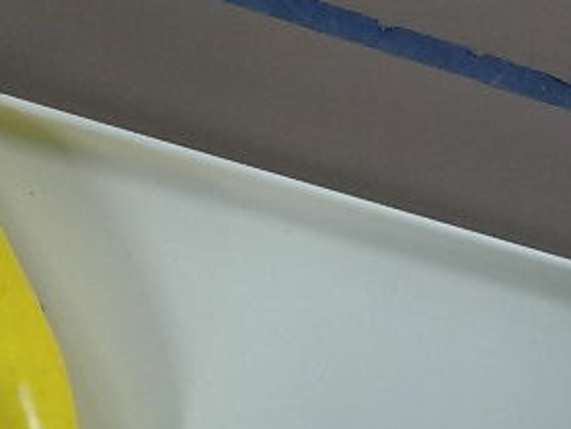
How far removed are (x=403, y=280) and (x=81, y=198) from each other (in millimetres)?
101

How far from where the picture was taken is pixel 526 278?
11.83 inches

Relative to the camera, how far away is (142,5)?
305mm

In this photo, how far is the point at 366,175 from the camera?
0.304 metres

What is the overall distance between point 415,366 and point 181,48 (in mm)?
124

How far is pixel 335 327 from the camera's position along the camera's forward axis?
300mm

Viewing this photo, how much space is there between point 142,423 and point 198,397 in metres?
0.017

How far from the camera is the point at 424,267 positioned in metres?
0.301

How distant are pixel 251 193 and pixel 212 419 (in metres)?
0.068

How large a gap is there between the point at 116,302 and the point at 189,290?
0.022m

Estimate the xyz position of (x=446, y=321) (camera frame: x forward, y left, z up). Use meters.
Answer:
(0.301, -0.051, -0.034)

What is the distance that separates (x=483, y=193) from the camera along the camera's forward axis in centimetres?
30.5

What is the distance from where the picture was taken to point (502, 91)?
307mm

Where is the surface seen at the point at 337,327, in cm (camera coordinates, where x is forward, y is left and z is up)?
(30.0, -1.6, -3.5)

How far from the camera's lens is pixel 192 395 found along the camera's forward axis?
29.9 centimetres

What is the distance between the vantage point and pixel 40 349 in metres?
0.276

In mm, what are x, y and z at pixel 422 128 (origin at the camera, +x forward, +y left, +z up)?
(305, -44, 28)

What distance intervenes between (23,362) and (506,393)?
0.142 meters
